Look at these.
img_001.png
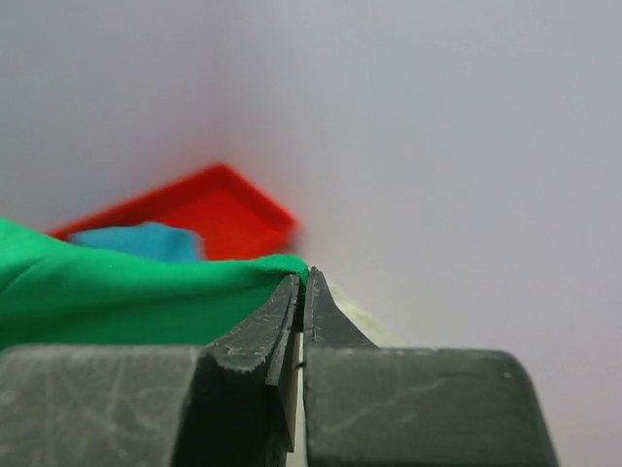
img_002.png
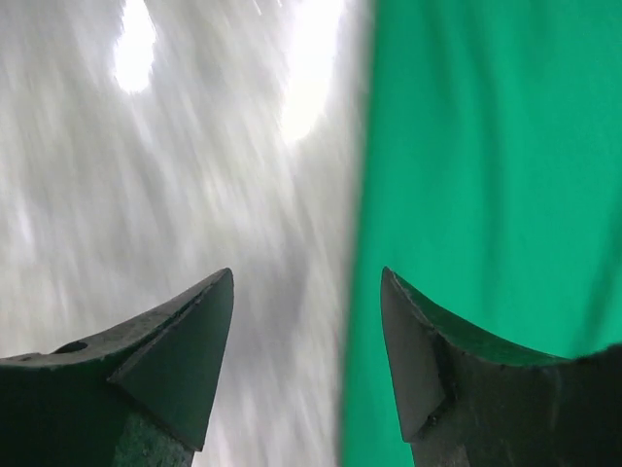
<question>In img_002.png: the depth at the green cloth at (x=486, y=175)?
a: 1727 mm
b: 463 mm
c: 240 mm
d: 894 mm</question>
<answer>c</answer>
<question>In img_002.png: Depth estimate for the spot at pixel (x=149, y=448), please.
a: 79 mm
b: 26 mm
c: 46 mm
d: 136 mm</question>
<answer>a</answer>
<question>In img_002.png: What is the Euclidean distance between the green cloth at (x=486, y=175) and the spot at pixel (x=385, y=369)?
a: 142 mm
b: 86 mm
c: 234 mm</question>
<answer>a</answer>
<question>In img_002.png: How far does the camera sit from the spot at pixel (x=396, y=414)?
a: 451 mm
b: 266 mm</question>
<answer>b</answer>
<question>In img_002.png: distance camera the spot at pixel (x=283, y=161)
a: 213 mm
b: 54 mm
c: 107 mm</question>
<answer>a</answer>
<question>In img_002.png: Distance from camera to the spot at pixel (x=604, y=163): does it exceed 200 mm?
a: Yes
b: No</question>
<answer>a</answer>
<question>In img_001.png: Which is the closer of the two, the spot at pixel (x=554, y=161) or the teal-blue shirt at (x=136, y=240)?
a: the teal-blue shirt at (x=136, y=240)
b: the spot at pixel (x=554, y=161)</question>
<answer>b</answer>
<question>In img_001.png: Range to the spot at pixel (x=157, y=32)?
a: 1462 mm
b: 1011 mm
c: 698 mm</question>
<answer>c</answer>
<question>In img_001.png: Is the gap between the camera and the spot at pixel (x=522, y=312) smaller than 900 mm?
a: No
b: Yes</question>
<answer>b</answer>
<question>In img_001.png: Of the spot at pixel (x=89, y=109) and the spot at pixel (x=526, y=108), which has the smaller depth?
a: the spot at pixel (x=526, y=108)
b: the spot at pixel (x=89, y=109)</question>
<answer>a</answer>
